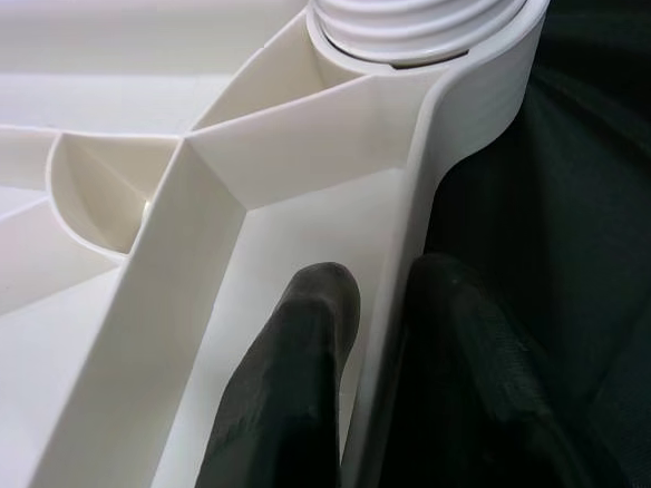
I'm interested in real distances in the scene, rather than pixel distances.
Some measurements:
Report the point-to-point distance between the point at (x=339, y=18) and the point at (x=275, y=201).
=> 5.9 centimetres
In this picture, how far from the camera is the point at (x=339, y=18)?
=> 10.7 centimetres
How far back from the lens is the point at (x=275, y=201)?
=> 14.5 centimetres
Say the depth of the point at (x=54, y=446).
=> 9.2 centimetres
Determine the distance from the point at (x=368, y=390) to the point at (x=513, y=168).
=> 7.4 centimetres
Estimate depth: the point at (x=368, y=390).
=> 7.6 centimetres
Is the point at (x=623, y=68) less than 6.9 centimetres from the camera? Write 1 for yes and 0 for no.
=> 0
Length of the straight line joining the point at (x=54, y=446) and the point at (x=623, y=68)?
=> 15.9 centimetres
